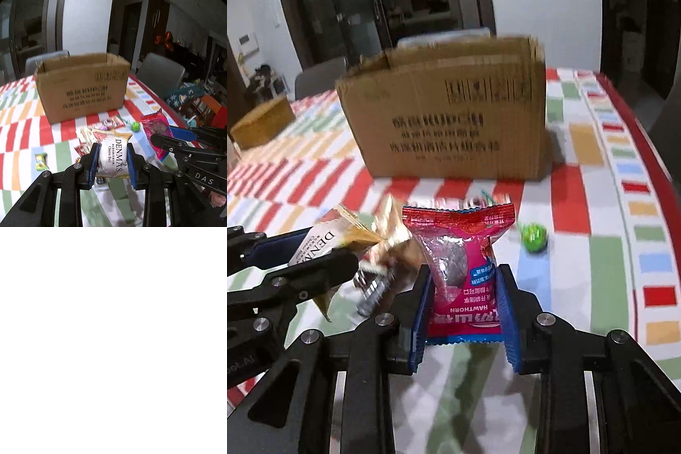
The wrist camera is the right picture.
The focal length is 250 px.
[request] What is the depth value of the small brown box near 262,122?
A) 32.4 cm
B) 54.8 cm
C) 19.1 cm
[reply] B) 54.8 cm
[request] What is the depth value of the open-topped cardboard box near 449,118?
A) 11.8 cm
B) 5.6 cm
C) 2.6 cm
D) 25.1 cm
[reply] D) 25.1 cm
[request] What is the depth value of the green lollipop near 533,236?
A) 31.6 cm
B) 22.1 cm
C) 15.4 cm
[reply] B) 22.1 cm
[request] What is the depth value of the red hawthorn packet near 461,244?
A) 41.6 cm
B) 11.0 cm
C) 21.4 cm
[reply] B) 11.0 cm
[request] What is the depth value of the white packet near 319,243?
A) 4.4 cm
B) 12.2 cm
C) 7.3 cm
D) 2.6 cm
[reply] B) 12.2 cm
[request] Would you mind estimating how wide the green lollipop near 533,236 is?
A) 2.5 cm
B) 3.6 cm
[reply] A) 2.5 cm
